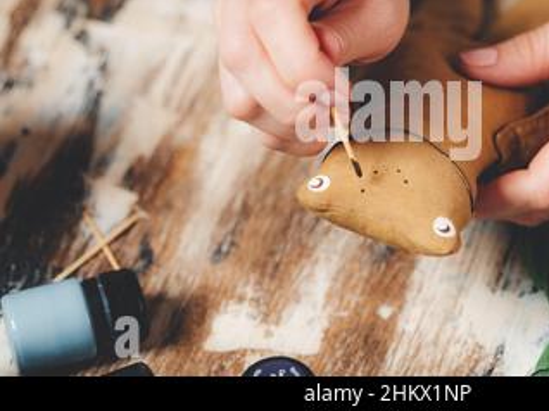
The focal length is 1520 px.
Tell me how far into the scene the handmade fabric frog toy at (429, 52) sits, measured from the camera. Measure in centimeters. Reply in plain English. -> Looks like 68.8 cm.
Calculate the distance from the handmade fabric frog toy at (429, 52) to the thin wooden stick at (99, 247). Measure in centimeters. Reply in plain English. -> About 17.9 cm, straight-line.
